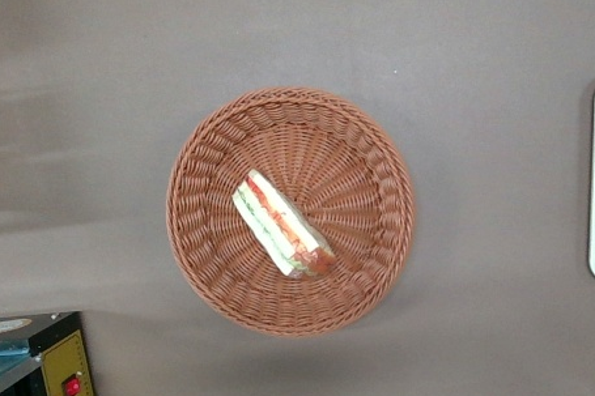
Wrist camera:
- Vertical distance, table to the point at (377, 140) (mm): 56
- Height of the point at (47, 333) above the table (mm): 85
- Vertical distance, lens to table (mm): 651
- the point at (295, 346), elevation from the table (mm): 0
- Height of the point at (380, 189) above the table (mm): 21
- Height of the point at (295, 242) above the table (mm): 120
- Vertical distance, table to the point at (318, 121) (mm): 26
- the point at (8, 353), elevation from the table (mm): 125
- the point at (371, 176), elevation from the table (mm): 16
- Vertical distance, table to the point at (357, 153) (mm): 18
